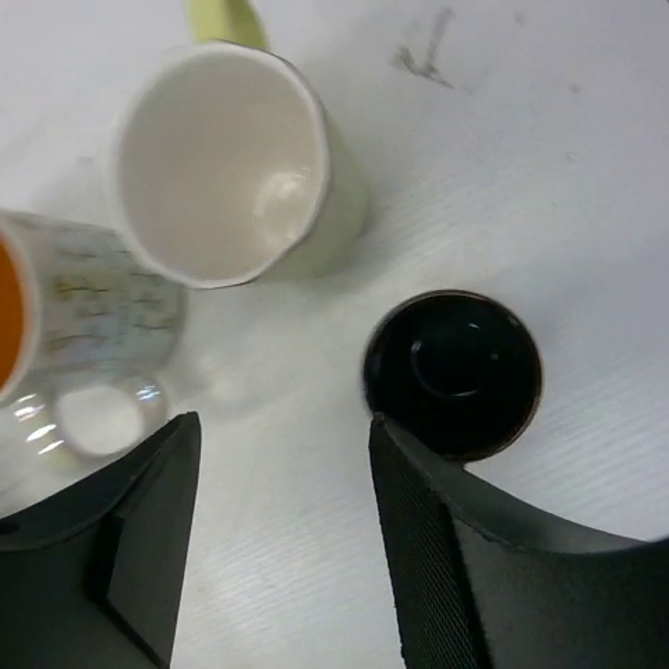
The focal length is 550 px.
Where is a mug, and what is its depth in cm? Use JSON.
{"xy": [7, 307], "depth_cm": 27.2}
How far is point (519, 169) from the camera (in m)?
0.260
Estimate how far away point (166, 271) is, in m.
0.193
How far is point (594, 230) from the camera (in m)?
0.251
